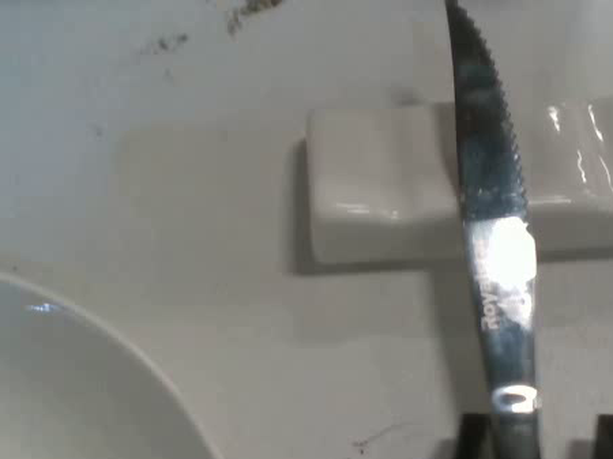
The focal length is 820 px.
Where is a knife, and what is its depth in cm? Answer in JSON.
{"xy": [497, 239], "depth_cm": 21.5}
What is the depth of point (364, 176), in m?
0.220
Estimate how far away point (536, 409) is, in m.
0.207
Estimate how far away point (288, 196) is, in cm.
23.8
